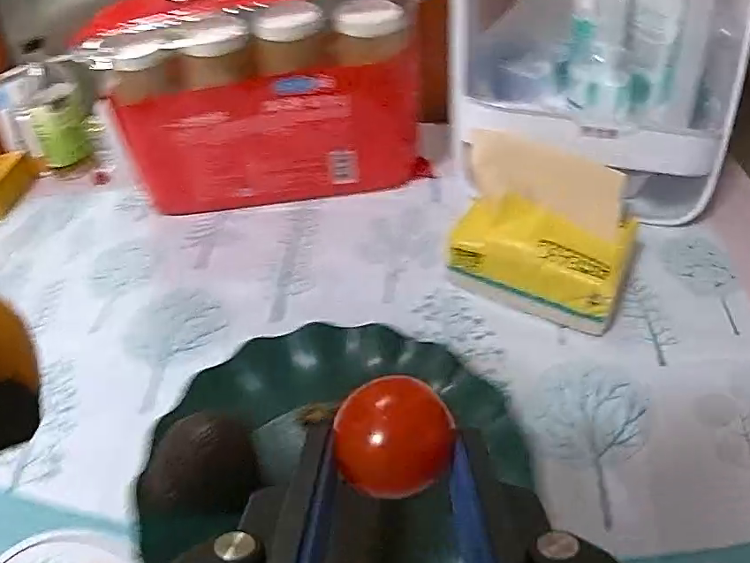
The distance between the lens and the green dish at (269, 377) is 36.1 centimeters.
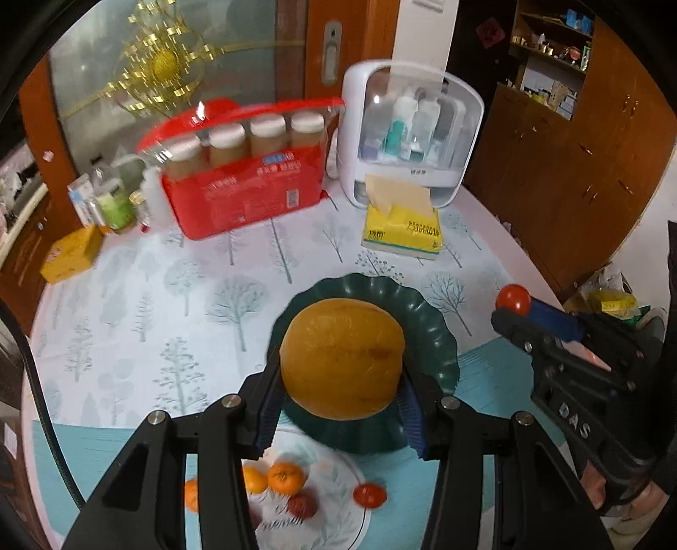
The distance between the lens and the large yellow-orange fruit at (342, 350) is 8.5 centimeters.
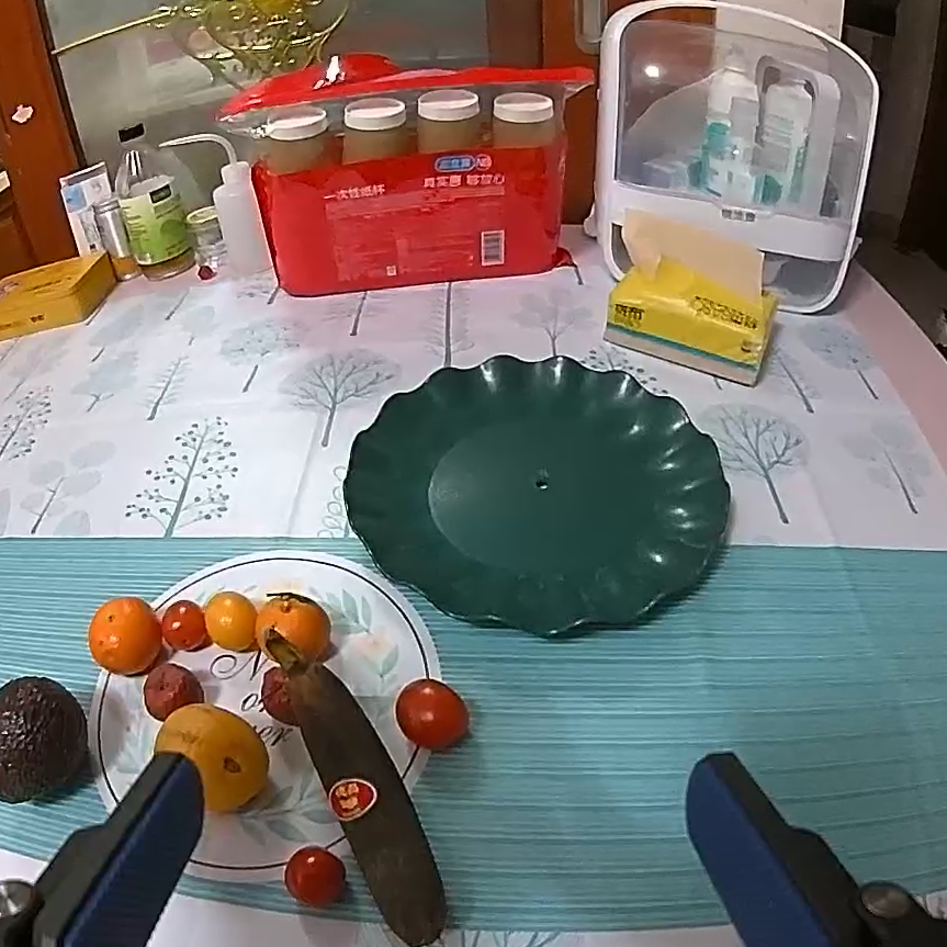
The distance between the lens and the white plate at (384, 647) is 36.5 centimeters.
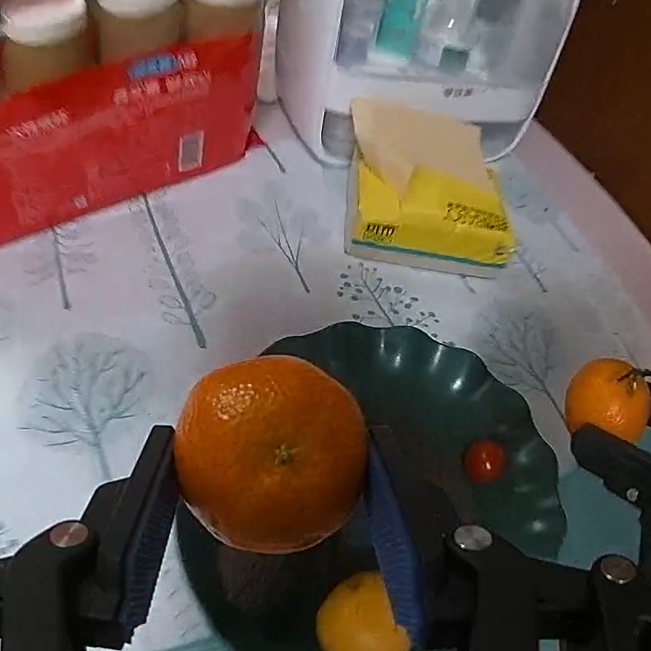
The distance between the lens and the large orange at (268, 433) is 9.9 centimeters.
